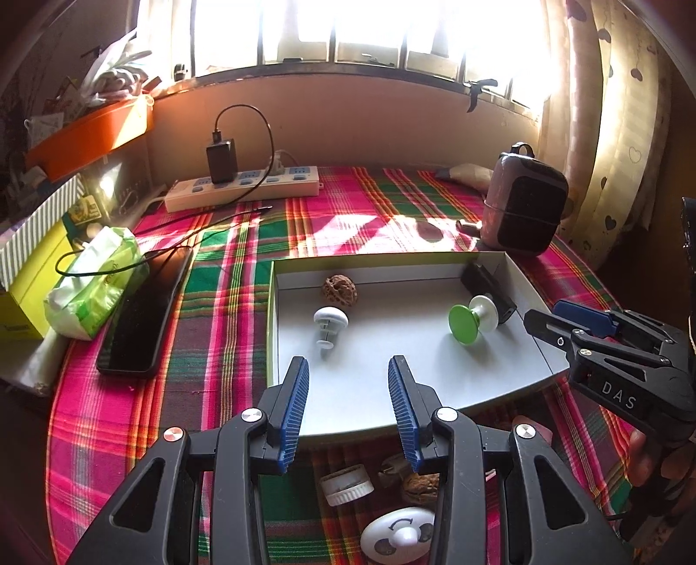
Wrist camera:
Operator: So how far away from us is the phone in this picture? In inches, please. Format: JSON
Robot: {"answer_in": 6.7}
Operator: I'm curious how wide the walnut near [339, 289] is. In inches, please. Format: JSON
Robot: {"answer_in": 1.1}
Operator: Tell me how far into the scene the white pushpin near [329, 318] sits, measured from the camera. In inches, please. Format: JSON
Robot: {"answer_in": 7.6}
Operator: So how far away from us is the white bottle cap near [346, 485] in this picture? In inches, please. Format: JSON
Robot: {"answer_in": 4.5}
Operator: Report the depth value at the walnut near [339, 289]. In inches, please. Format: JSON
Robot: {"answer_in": 8.3}
